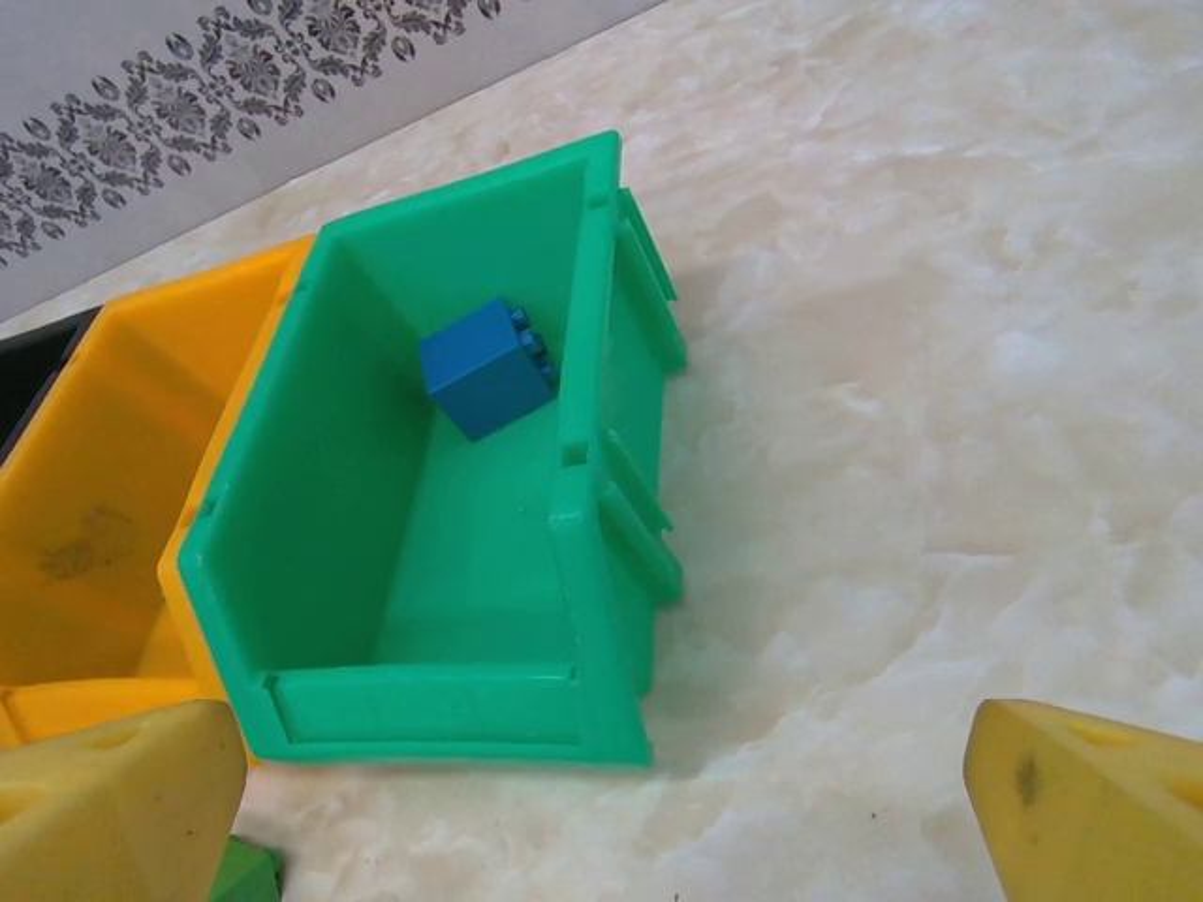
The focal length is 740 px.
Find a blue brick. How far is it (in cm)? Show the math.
Location: (485, 367)
Edges: (433, 398), (542, 339)
Size in the image = √((542 − 433)² + (398 − 339)²) = 124 px
Physical size ≈ 4.5 cm
Distance from the camera = focal length × physical size / size in the image = 740 × 4.5 / 124 = 26.9 cm
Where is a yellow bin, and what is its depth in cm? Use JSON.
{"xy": [98, 474], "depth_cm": 29.5}
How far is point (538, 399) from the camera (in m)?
0.284
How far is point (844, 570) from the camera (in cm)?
20.9
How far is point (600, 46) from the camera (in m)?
0.437
